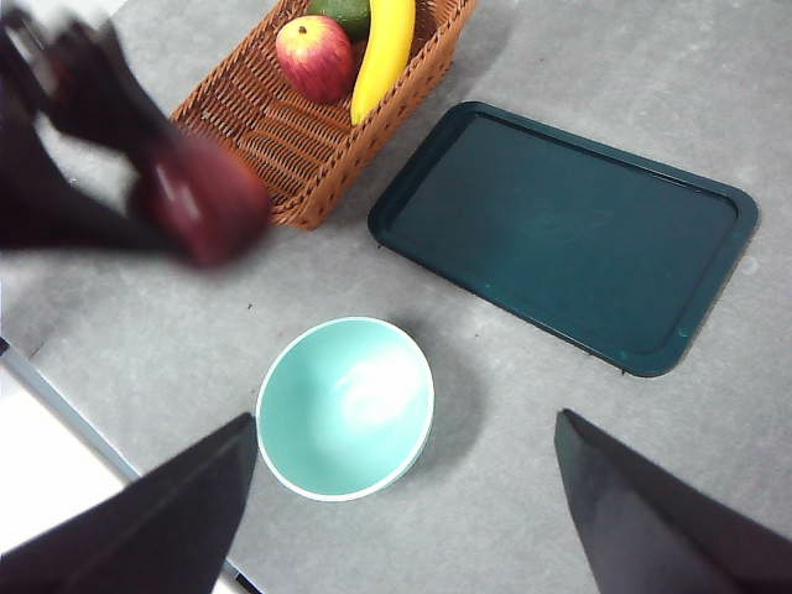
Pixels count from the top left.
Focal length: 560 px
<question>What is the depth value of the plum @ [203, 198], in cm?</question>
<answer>22.4 cm</answer>
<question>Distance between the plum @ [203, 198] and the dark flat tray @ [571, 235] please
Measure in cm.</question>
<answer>29.3 cm</answer>
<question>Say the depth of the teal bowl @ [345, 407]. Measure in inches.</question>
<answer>16.2 in</answer>
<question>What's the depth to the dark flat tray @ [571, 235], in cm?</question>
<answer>43.0 cm</answer>
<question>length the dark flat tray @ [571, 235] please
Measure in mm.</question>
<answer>269 mm</answer>
